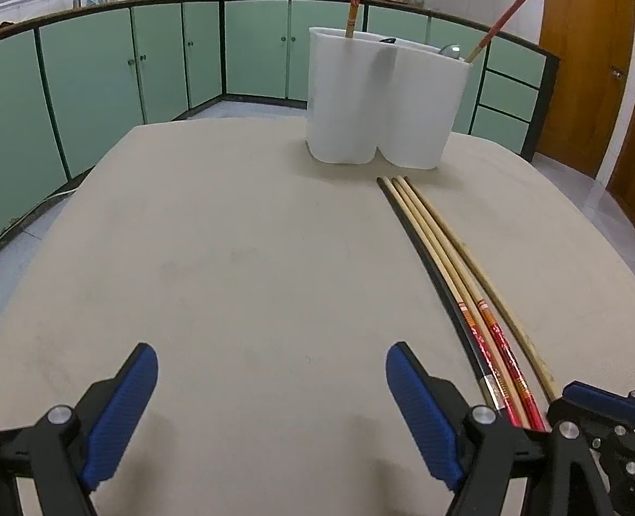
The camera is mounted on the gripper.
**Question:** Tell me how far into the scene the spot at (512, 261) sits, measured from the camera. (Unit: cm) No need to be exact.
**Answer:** About 23 cm from the camera.

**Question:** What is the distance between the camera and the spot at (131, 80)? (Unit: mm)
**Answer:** Roughly 1228 mm from the viewpoint.

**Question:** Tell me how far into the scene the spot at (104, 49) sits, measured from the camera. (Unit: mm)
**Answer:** About 1000 mm.

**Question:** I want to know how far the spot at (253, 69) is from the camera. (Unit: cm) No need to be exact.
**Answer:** The spot at (253, 69) sits about 198 cm away.

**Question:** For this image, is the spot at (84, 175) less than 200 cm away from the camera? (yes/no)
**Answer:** yes

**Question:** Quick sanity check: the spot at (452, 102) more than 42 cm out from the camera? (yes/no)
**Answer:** no

